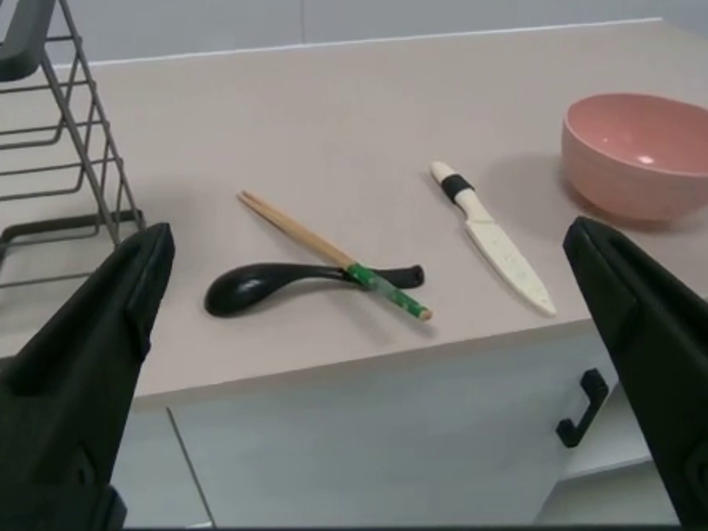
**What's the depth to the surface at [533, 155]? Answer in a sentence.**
In camera coordinates, the surface at [533, 155] has a depth of 0.548 meters.

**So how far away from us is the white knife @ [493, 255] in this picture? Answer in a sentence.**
The range from the camera to the white knife @ [493, 255] is 0.415 meters.

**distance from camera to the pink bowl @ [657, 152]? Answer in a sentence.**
The camera's distance to the pink bowl @ [657, 152] comes out to 0.501 meters.

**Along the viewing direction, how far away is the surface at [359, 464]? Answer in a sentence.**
The depth of the surface at [359, 464] is 0.476 meters.

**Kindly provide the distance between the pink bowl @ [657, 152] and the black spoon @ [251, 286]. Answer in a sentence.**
The black spoon @ [251, 286] lies at a distance from the pink bowl @ [657, 152] of about 0.405 meters.

